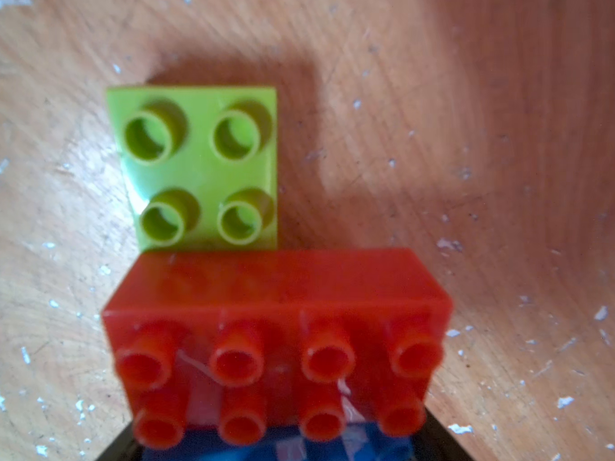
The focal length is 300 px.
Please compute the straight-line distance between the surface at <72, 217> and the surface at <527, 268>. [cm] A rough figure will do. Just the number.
14
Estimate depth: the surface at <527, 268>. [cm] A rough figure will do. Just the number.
11
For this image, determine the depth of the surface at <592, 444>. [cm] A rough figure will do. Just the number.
16
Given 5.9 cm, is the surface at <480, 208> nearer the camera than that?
No
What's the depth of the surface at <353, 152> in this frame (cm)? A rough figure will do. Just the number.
8
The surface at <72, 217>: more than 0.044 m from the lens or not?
Yes
